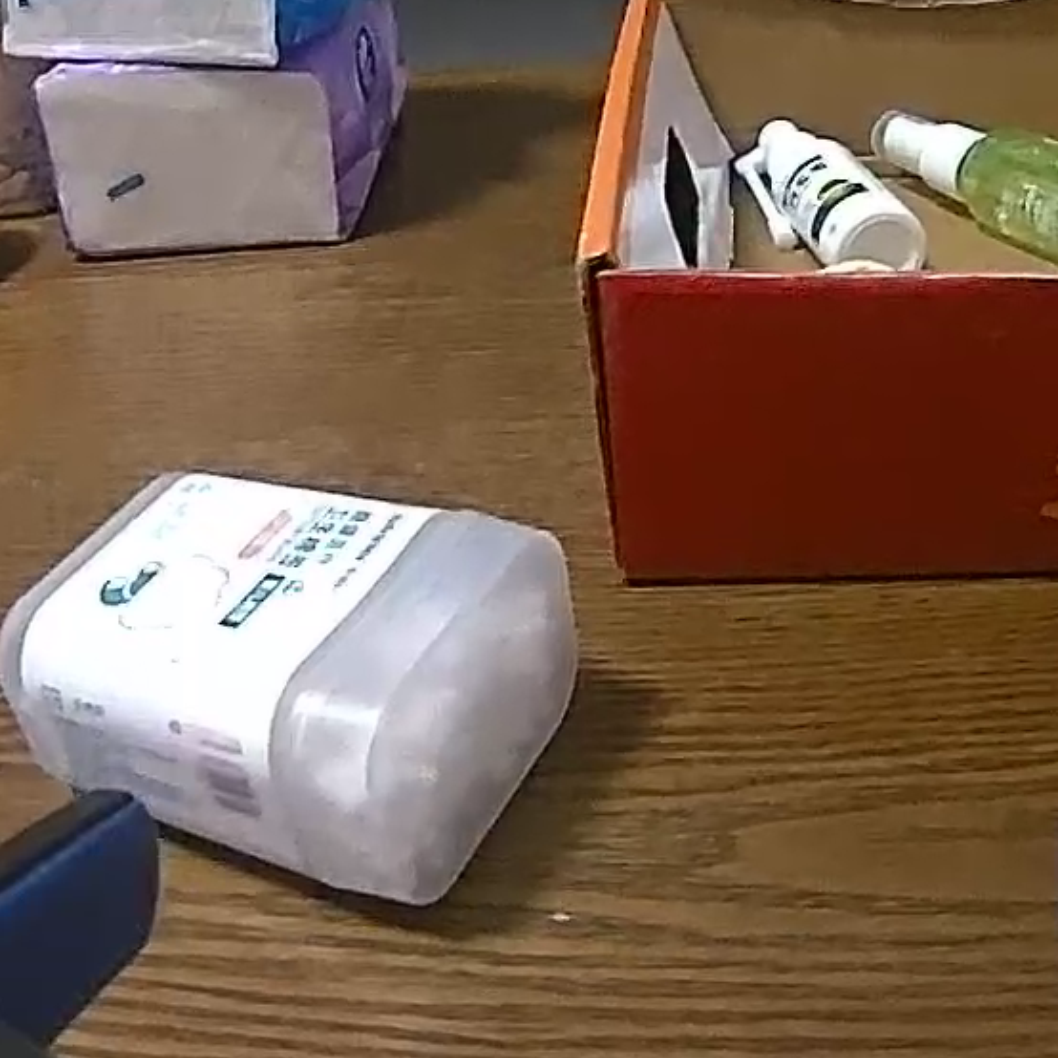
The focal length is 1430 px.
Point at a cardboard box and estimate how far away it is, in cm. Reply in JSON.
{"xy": [999, 411], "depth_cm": 26.2}
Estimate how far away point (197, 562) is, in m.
0.235
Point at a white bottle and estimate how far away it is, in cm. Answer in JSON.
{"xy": [331, 688], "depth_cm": 20.6}
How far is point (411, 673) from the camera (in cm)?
21.3
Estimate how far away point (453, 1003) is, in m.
0.207
